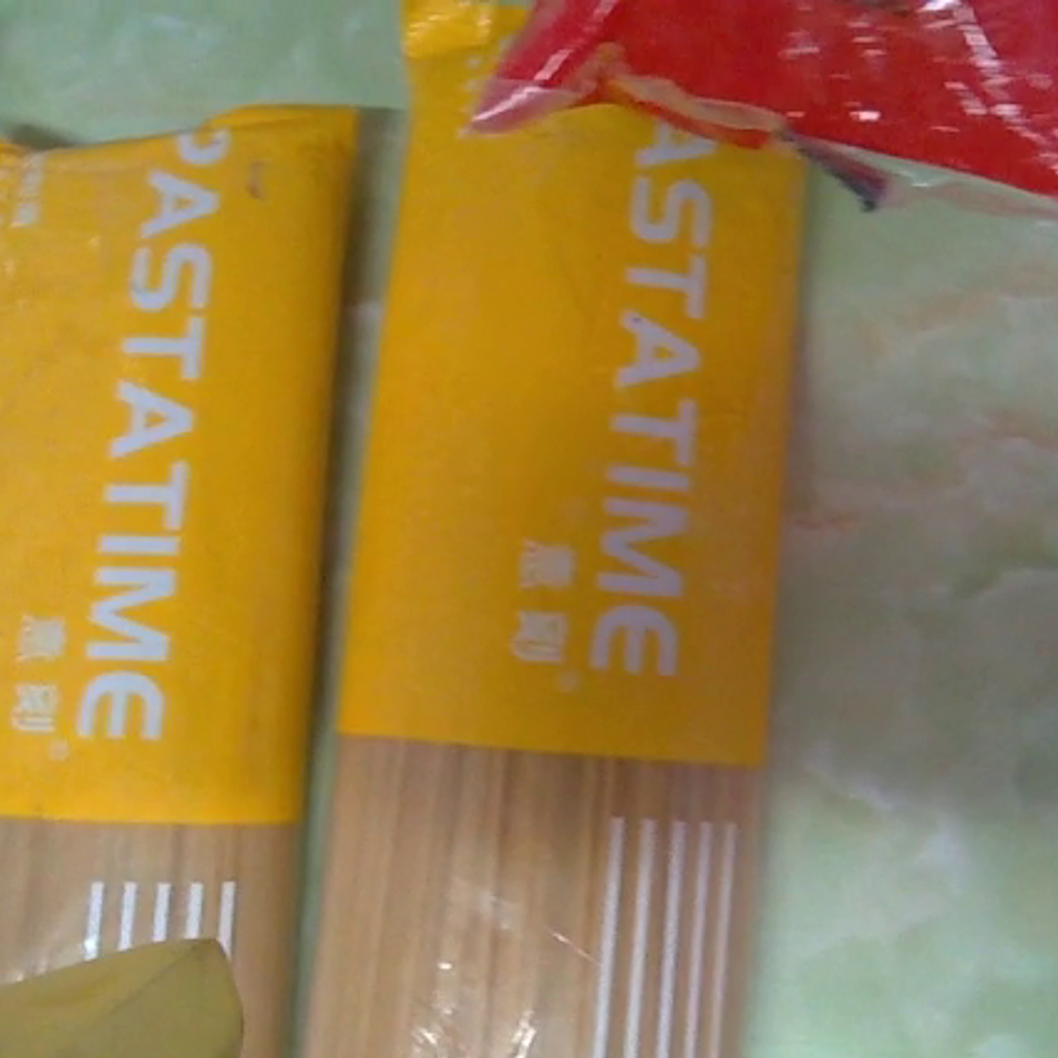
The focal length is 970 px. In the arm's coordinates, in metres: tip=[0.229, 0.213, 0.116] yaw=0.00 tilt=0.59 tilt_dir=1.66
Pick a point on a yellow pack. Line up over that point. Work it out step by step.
Yellow pack: pixel (108, 632)
Spot straight below the gripper: (711, 870)
Offset right in the picture ≈ -0.112 m
Offset up in the picture ≈ 0.047 m
Picture right, in the arm's axes = (cos(yaw), sin(yaw)) = (cos(0.00), sin(0.00)) = (1.000, 0.000)
Picture up, in the arm's axes = (-sin(yaw), cos(yaw)) = (0.000, 1.000)
Move = offset right × picture right + offset up × picture up = -0.112 × (1.000, 0.000) + 0.047 × (0.000, 1.000) = (-0.112, 0.047) m
New position = tip + move = (0.229, 0.213) + (-0.112, 0.047) = (0.117, 0.260) m
Length of the move = √((-0.112)² + 0.047²) = 0.121 m
Lined up before the move (within 0.02 m)? 0.121 ≥ 0.02, so no
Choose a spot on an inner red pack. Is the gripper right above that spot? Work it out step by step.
Inner red pack: pixel (982, 88)
Spot straight below the gripper: (711, 870)
Offset right in the picture ≈ 0.041 m
Offset up in the picture ≈ 0.106 m
Picture right, in the arm's axes = (cos(yaw), sin(yaw)) = (cos(0.00), sin(0.00)) = (1.000, 0.000)
Picture up, in the arm's axes = (-sin(yaw), cos(yaw)) = (0.000, 1.000)
Move = offset right × picture right + offset up × picture up = 0.041 × (1.000, 0.000) + 0.106 × (0.000, 1.000) = (0.041, 0.106) m
New position = tip + move = (0.229, 0.213) + (0.041, 0.106) = (0.270, 0.319) m
Length of the move = √(0.041² + 0.106²) = 0.114 m
Lined up (within 0.02 m)? 0.114 ≥ 0.02, so no
